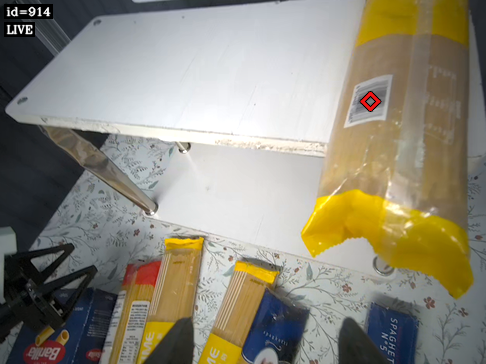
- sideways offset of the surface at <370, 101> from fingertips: 6.6 cm right
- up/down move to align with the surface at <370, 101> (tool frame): 5.8 cm up
